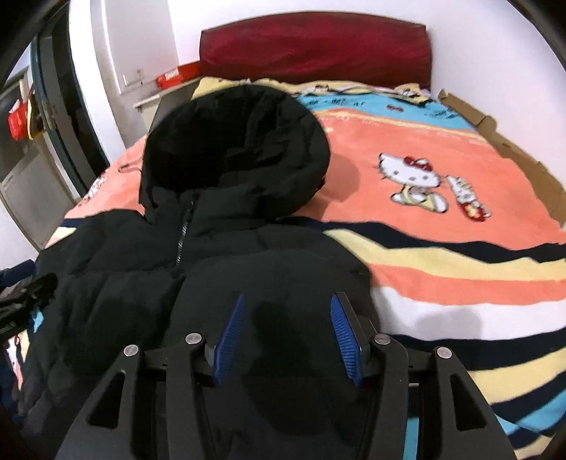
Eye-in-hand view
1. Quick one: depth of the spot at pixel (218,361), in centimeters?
6.6 cm
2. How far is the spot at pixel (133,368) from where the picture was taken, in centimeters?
5.1 cm
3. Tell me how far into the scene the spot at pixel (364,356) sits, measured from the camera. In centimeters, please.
6.7 cm
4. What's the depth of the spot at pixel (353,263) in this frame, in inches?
9.2 in
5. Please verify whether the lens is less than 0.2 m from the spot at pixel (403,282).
no
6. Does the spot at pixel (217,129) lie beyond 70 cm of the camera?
no
